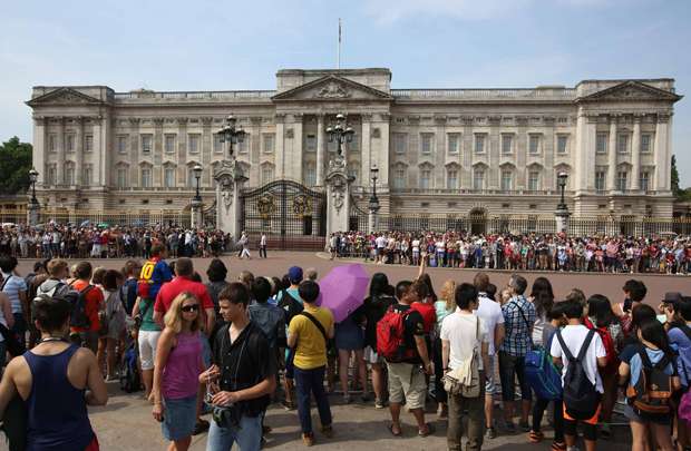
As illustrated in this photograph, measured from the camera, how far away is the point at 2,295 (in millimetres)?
5629

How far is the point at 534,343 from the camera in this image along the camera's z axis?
6.01m

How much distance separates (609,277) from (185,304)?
2050cm

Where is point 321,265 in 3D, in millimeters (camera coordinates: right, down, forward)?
(-1066, 1785, 21234)

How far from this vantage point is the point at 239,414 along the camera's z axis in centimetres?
376

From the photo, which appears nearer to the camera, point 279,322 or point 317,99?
point 279,322

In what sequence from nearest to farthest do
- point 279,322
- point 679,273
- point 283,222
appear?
point 279,322, point 679,273, point 283,222

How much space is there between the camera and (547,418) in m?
6.14

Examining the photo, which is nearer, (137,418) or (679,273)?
(137,418)

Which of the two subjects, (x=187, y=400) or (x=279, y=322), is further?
(x=279, y=322)

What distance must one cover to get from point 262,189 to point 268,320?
81.3 feet

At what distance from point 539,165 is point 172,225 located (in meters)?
40.4

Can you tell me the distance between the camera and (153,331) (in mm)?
5973

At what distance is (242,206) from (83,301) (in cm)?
2409

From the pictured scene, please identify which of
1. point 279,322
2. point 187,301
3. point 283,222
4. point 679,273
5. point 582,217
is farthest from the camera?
point 582,217

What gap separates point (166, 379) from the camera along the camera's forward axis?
4.05 meters

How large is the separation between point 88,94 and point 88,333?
193 feet

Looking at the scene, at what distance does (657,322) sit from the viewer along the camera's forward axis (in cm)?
454

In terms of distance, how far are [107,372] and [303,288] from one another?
13.9 feet

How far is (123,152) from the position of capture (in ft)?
190

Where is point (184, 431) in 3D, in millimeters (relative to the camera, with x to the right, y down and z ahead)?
(-1404, 1797, 4160)

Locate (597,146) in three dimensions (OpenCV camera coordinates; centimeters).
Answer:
(2775, -870, 5247)

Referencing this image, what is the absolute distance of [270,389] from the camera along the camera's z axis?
3.76 m
